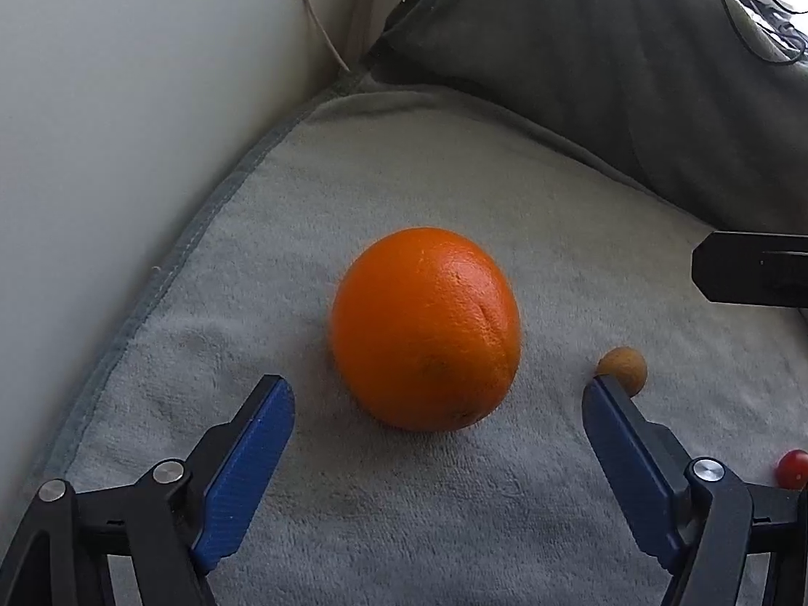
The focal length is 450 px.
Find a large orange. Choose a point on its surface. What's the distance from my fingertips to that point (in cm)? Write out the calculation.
Where the fingertips would meet: at (438, 376), depth ≈ 13.1 cm
Large orange: at (425, 320), depth ≈ 12.4 cm
Ahead = object depth − fingertip depth = 12.4 − 13.1 = -0.7 cm
Right of the fingertips ≈ -0.4 cm
Down from the fingertips ≈ -1.8 cm
Distance = √(ahead² + right² + down²) = √((-0.7)² + (-0.4)² + (-1.8)²) = 2.0 cm
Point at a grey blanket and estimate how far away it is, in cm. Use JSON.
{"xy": [550, 11], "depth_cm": 29.2}
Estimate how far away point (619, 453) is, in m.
0.09
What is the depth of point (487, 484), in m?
0.14
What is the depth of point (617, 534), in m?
0.14
